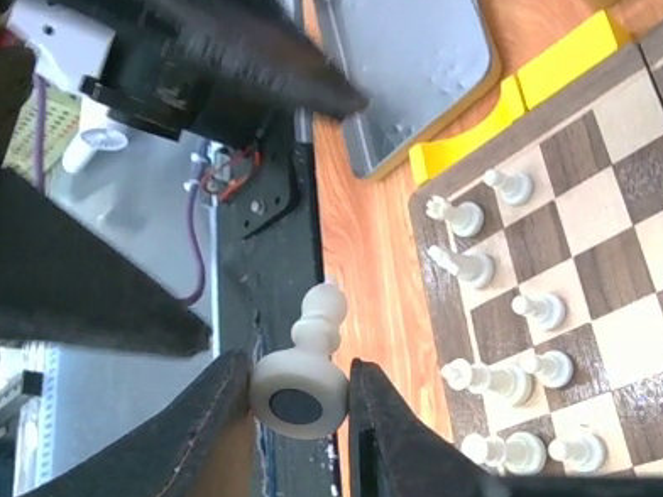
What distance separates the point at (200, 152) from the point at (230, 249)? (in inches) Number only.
5.2
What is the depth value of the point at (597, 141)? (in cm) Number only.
32.3
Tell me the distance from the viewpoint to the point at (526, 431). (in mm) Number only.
309
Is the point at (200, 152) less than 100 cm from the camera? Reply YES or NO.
YES.
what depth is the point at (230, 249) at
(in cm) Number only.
58.9
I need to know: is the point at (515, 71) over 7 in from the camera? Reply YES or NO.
YES.
